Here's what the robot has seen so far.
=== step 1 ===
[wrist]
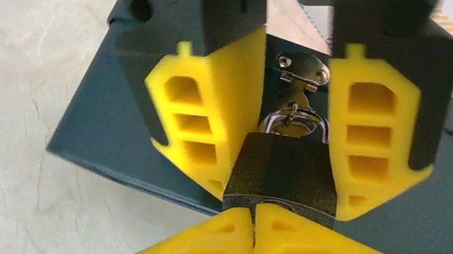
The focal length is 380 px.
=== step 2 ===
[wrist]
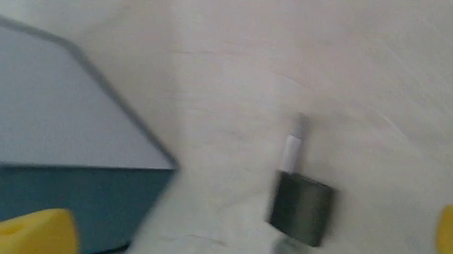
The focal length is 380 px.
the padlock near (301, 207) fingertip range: 10 cm
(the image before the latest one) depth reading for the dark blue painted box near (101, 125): 14 cm
